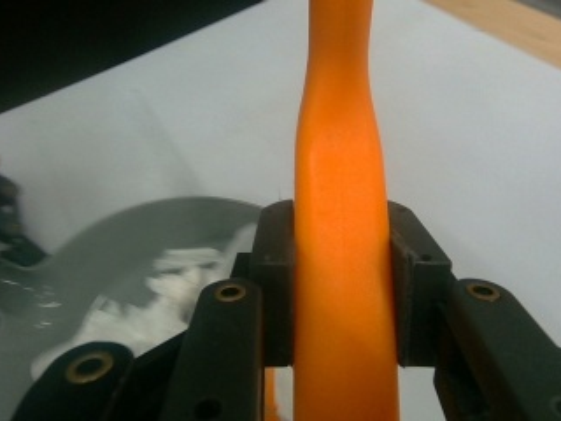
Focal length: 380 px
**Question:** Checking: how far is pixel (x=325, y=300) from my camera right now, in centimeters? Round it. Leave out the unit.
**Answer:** 8

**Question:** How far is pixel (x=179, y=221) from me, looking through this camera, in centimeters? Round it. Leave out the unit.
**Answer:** 27

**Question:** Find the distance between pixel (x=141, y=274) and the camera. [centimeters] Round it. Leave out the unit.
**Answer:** 25

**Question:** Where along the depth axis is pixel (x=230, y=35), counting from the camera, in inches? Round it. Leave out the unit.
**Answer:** 15

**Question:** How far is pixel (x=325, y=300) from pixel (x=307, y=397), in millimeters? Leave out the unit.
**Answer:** 20

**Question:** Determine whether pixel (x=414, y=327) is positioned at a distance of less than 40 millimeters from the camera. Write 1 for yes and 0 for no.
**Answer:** 0

